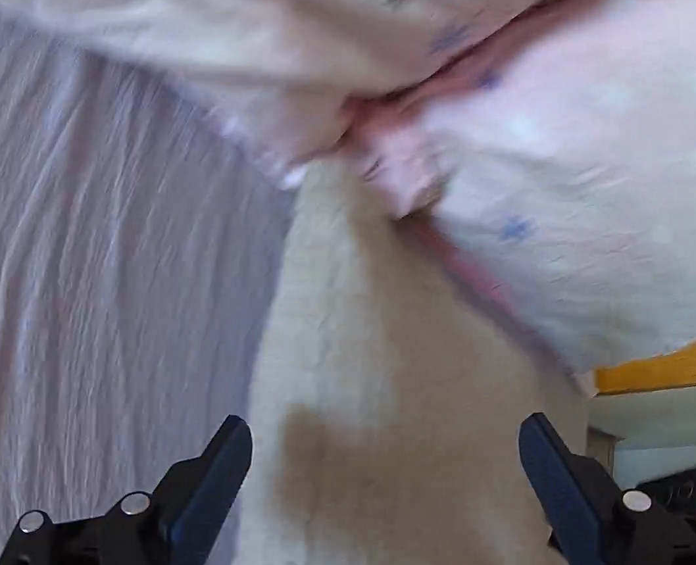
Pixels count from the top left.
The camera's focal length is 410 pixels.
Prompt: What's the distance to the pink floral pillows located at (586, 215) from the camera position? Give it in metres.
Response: Somewhere near 0.213 m.

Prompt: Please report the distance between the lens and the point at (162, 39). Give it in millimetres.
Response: 136 mm.

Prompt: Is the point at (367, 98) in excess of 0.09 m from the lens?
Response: Yes

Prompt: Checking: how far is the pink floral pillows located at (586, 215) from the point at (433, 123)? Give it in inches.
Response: That's roughly 4.2 in.

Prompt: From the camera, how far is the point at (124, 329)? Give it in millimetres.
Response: About 140 mm from the camera.

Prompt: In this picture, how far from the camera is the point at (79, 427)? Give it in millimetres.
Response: The depth is 119 mm.

